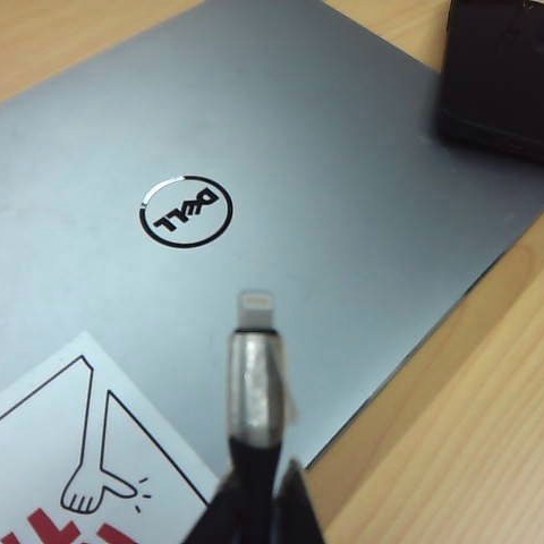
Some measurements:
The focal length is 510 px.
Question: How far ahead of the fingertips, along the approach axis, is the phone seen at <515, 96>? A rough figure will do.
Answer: 8 inches

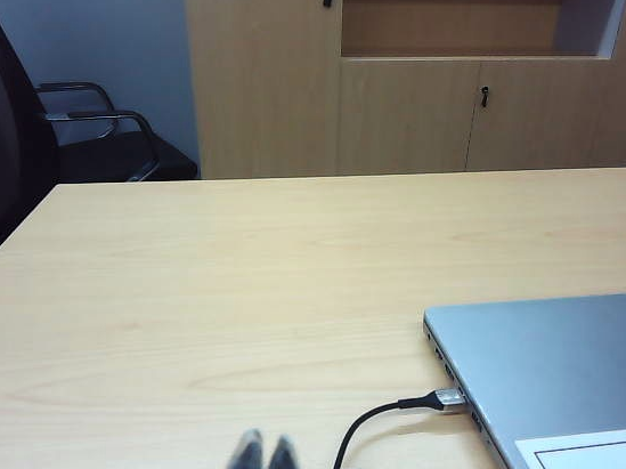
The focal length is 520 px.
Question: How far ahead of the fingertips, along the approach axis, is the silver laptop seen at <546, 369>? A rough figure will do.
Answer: 7 inches

